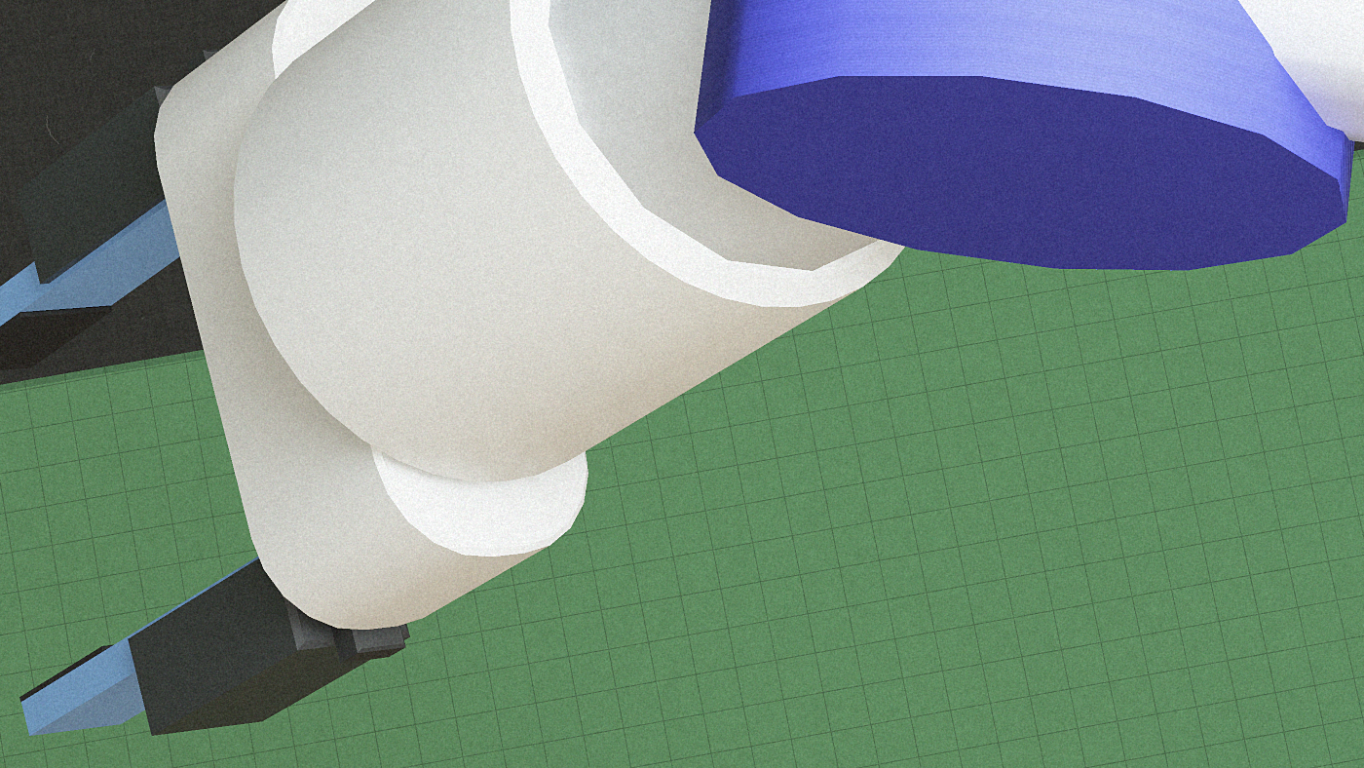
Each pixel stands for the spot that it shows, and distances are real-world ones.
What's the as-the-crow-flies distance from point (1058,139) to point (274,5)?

1461mm

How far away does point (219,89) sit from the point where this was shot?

829mm

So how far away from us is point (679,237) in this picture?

743mm

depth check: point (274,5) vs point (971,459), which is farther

point (274,5)

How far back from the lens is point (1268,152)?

673mm

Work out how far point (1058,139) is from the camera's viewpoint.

679mm

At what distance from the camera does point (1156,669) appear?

1196mm

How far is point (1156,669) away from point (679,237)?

471mm

